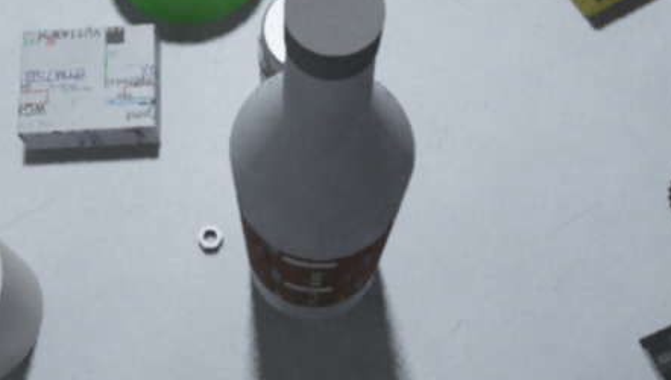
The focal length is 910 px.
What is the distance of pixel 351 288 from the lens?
1.555ft

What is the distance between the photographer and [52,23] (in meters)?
0.588

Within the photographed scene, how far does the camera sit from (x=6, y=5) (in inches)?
23.26

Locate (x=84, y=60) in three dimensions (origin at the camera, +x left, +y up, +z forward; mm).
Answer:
(155, 80, 551)

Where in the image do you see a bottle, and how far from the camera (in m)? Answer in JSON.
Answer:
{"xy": [322, 151], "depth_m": 0.323}

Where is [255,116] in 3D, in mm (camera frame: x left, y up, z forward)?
(30, 28, 345)

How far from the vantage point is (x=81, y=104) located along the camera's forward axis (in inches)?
21.35

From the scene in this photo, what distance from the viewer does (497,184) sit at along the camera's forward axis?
56.8cm

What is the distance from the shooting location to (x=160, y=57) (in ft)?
1.907

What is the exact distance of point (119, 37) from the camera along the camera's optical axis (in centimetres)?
55.7

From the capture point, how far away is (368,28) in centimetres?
26.1
